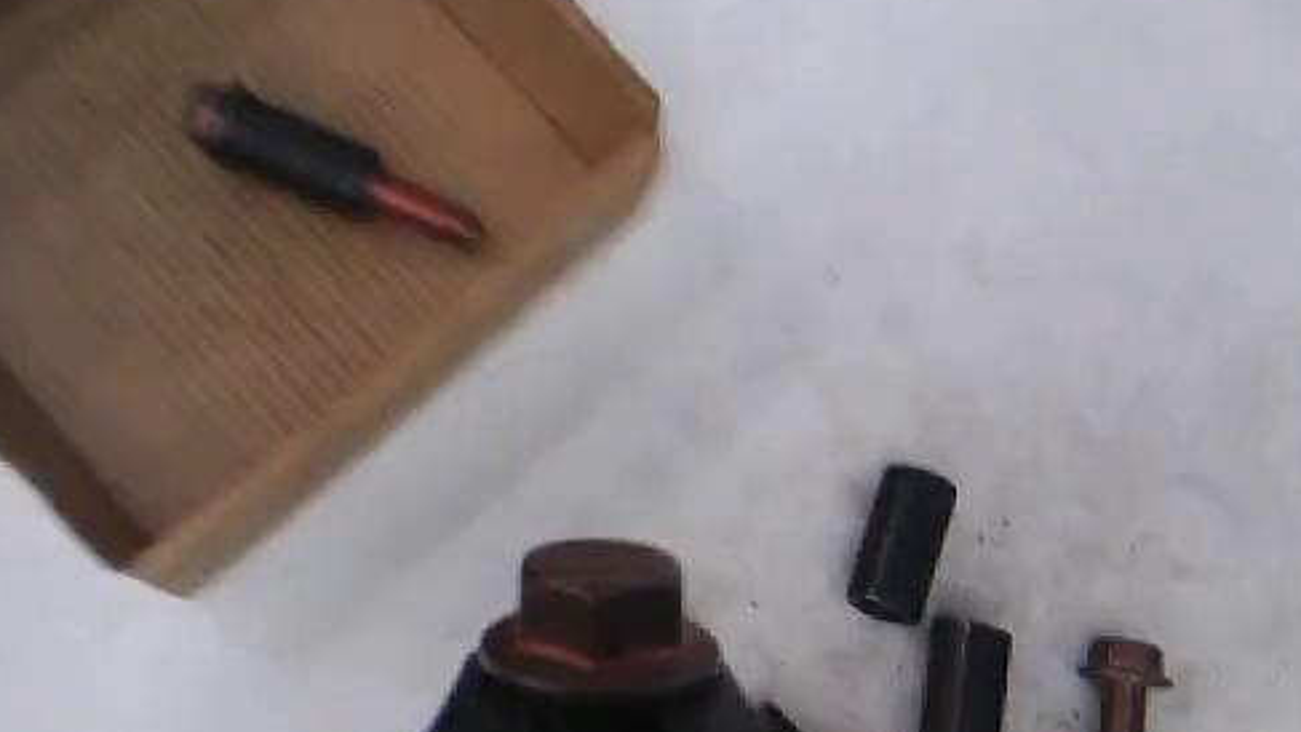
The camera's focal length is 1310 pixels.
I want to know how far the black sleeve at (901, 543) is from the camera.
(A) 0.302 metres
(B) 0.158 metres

(A)

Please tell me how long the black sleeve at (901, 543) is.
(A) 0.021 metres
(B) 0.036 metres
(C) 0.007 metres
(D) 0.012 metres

(B)

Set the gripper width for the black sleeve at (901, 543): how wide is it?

0.018 metres

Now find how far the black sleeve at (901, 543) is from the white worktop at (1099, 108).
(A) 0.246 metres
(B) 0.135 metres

(B)

